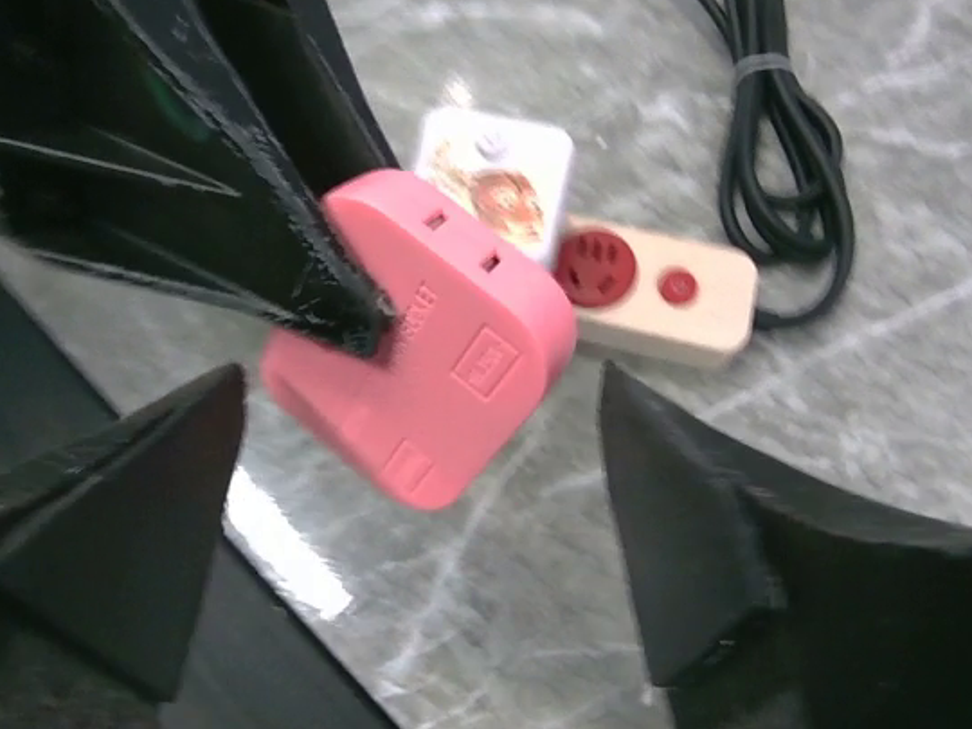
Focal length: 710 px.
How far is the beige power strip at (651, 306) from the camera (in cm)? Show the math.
Real size ≈ 5.1 cm
Endpoints: (642, 355), (666, 236)
Apparent size = √((666 - 642)² + (355 - 236)²) = 121 px
Depth = focal length × real size / apparent size = 710 × 5.1 / 121 = 29.9 cm
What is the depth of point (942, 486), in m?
0.283
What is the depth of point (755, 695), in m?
0.074
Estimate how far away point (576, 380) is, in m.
0.313
